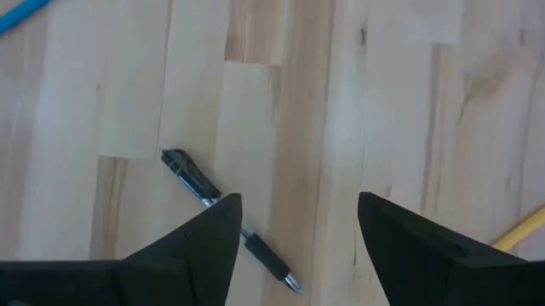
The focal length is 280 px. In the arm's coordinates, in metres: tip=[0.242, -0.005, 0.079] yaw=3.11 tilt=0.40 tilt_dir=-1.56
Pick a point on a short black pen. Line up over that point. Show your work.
Short black pen: pixel (267, 257)
Going straight down, the gripper lands at: (289, 185)
Offset right in the image ≈ -0.015 m
Offset up in the image ≈ -0.052 m
Image right, in the arm's axes = (cos(yaw), sin(yaw)) = (cos(3.11), sin(3.11)) = (-1.000, 0.032)
Image up, in the arm's axes = (-sin(yaw), cos(yaw)) = (-0.032, -1.000)
Move = offset right × image right + offset up × image up = -0.015 × (-1.000, 0.032) + (-0.052) × (-0.032, -1.000) = (0.017, 0.052) m
Goal = tip + move = (0.242, -0.005) + (0.017, 0.052) = (0.259, 0.047) m
Length of the move = √(0.017² + 0.052²) = 0.055 m
Lined up to begin with (within 0.02 m)? 0.055 ≥ 0.02, so no
